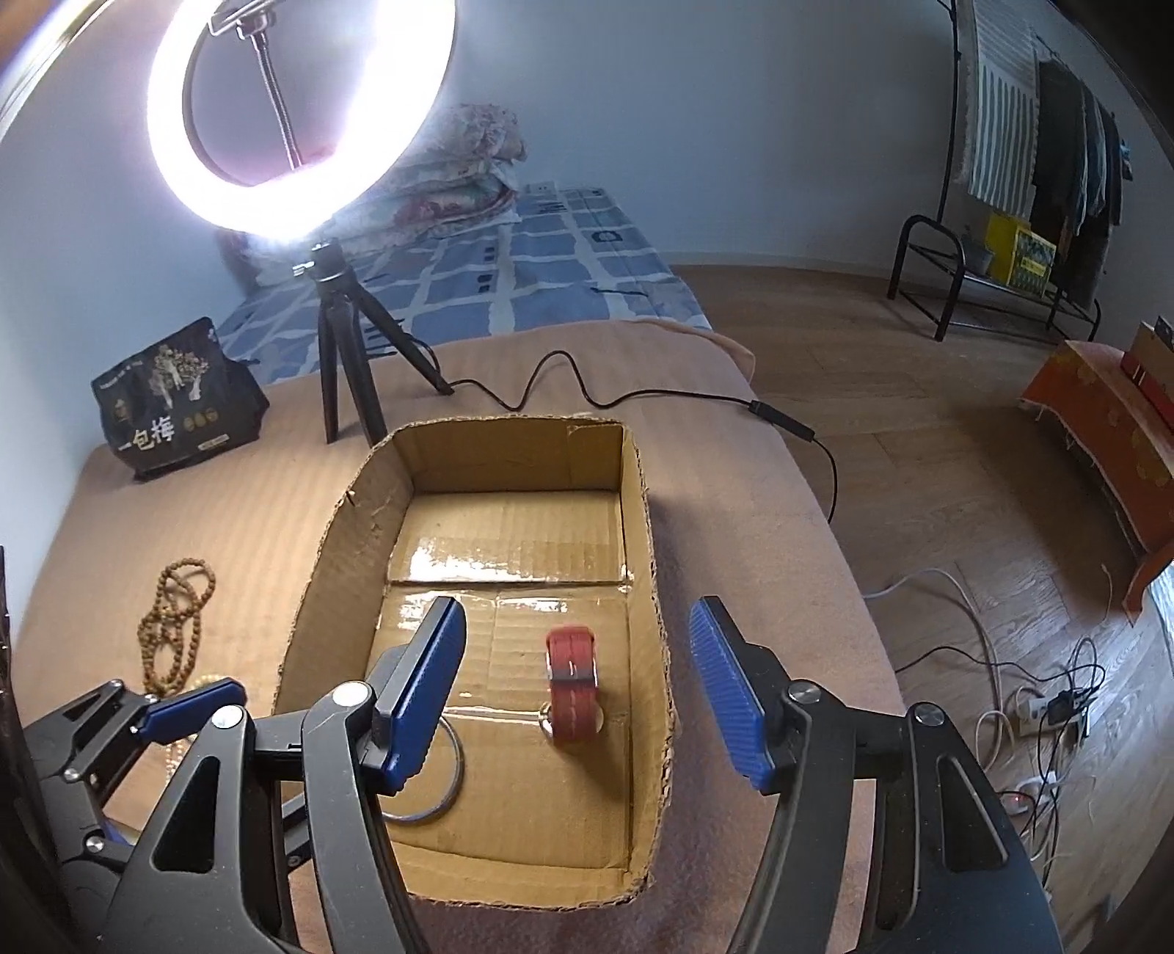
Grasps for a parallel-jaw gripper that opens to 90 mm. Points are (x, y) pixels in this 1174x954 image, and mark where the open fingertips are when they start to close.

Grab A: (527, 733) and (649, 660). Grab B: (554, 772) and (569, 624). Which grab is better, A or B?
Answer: B

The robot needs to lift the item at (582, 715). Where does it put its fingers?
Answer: [[532, 696], [624, 693]]

